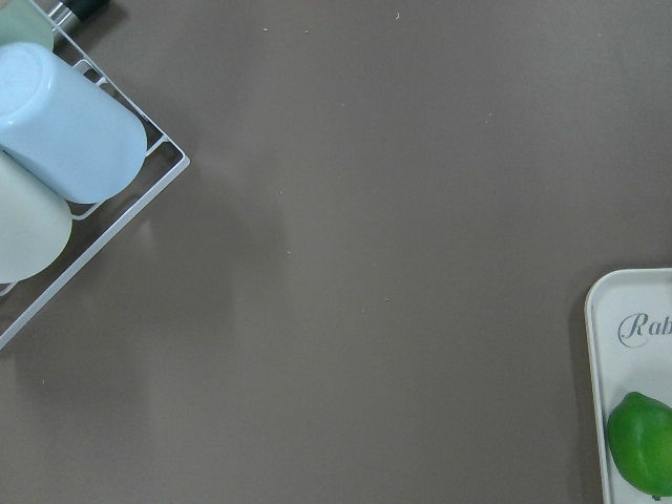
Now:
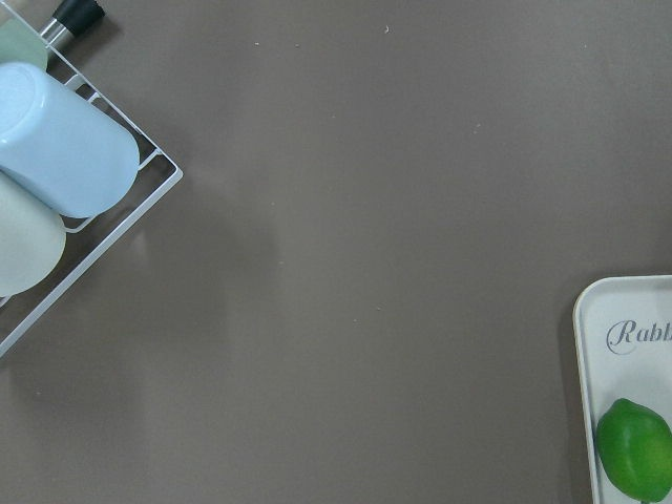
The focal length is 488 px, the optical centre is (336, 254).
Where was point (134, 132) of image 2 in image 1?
[141, 118]
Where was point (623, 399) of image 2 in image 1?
[634, 392]
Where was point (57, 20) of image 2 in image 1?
[63, 3]
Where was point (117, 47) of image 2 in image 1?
[123, 32]
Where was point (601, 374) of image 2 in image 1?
[612, 367]
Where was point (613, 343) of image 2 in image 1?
[625, 336]
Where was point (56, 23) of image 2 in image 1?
[62, 6]
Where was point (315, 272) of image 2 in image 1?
[323, 262]
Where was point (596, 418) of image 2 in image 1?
[607, 411]
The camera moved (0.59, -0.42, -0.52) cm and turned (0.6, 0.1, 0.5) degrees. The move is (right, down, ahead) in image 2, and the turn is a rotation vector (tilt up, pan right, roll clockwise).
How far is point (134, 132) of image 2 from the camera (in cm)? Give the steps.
In image 1: (141, 118)
Lens distortion: small
With the camera's turn undone = (141, 118) rotated by (-0.6, -0.1, -0.5) degrees = (139, 125)
Parallax in y = 125 - 132 = -7 px, too small to triangulate
Estimated depth ≈ 41.3 cm
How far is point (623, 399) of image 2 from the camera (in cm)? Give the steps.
In image 1: (634, 392)
Lens distortion: small
With the camera's turn undone = (634, 392) rotated by (-0.6, -0.1, -0.5) degrees = (635, 395)
Parallax in x = 635 - 623 = 12 px
Pixels from centre = 635 - 336 = 299 px
Depth = (focal length * move right - pixels from centre * move ahead) / parallax = (488 * 0.59 - 299 * (-0.52)) / 12 = (287.92 - (-155.48)) / 12 = 443.4 / 12 = 36.9 cm
